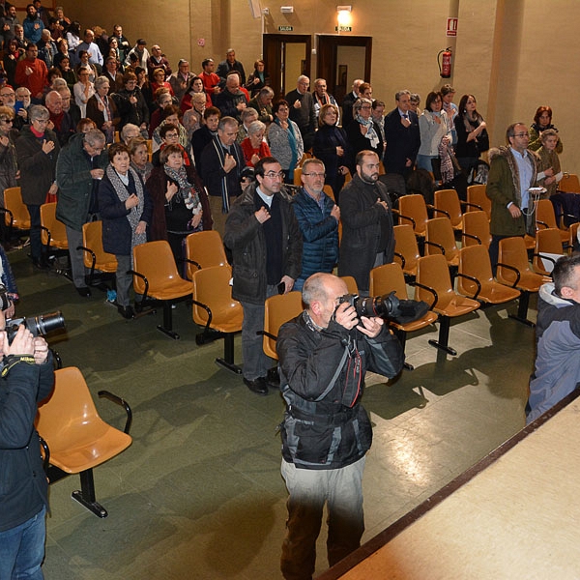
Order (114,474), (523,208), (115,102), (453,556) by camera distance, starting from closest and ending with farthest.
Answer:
(453,556), (114,474), (523,208), (115,102)

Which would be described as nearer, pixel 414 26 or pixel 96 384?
pixel 96 384

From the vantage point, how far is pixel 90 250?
660 cm

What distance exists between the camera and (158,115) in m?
9.88

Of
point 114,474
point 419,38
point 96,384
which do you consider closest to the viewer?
point 114,474

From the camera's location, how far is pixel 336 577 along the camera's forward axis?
1.90 meters

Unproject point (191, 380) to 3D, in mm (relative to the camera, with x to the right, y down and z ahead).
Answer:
(-745, 687, 5477)

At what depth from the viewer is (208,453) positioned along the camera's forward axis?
4.57 m

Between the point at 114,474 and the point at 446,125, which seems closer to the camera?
the point at 114,474

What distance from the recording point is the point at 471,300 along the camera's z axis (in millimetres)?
6301

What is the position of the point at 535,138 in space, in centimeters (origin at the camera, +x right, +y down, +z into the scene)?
(325, -201, 955)

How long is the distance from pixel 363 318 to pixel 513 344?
3.78 m

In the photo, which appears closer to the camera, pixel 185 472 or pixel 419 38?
pixel 185 472

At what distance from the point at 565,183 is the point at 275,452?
23.6ft

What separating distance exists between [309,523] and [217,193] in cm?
443

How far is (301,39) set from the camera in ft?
48.3

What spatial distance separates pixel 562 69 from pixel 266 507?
31.6 feet

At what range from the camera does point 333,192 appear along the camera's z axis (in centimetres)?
923

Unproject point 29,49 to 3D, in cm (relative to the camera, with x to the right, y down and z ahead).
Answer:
(-449, -414, 1241)

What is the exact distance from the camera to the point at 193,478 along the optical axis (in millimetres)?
4316

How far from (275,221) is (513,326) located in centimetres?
285

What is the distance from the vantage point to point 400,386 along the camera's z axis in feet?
18.2

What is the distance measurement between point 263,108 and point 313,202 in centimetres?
544
